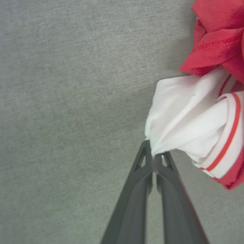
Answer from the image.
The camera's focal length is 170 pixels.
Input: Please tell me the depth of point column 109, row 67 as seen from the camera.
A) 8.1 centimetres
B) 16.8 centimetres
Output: B) 16.8 centimetres
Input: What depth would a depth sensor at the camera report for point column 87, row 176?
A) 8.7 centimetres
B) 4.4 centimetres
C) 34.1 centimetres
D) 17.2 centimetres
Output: D) 17.2 centimetres
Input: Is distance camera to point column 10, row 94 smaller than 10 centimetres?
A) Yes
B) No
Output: B) No
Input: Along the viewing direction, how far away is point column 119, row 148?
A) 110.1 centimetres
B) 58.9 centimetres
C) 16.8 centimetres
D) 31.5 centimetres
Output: C) 16.8 centimetres
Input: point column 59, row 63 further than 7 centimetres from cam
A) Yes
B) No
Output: A) Yes
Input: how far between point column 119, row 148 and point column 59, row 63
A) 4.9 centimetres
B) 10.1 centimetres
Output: B) 10.1 centimetres
